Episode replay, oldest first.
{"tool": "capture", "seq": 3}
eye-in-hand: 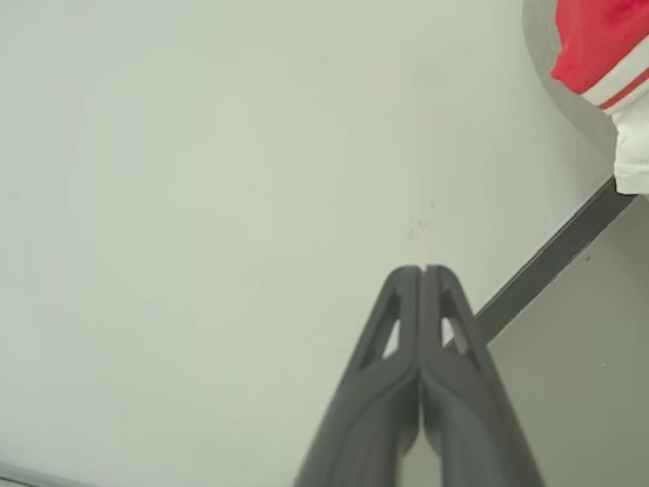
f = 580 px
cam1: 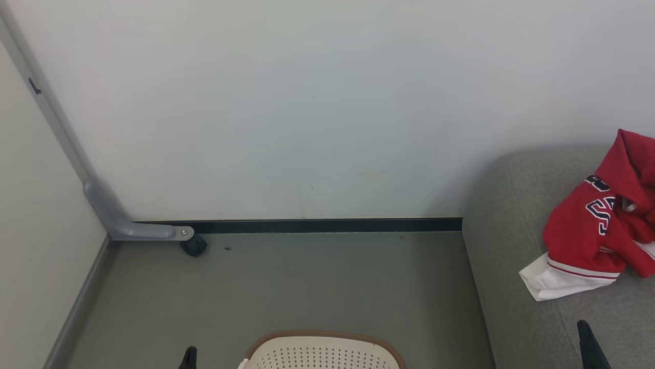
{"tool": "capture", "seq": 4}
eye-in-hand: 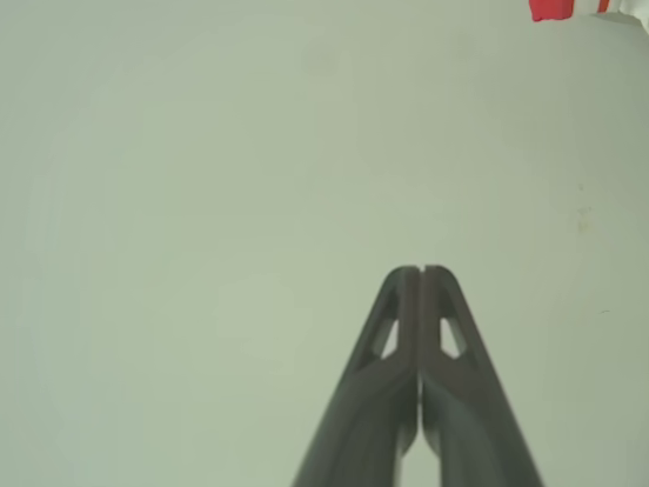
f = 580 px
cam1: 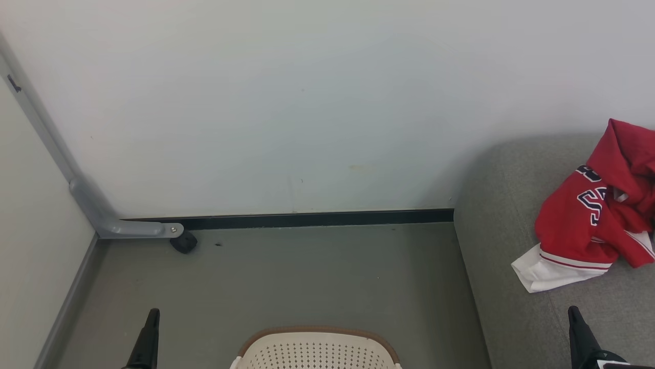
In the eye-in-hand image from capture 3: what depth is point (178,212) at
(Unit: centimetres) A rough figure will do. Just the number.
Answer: 70
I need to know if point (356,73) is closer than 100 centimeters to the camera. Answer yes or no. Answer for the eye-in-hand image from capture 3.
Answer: yes
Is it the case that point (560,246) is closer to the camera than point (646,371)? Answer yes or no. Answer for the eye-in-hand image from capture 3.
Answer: no
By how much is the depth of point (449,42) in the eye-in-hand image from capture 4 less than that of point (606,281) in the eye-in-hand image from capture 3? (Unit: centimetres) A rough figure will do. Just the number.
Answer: 11
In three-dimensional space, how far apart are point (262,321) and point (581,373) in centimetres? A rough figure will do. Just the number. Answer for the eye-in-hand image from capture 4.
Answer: 42
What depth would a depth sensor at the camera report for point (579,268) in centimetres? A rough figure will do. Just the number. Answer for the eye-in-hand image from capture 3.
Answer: 72
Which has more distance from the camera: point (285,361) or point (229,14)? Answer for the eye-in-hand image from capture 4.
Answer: point (285,361)
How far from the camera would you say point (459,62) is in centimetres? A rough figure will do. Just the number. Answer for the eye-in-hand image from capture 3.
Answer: 60
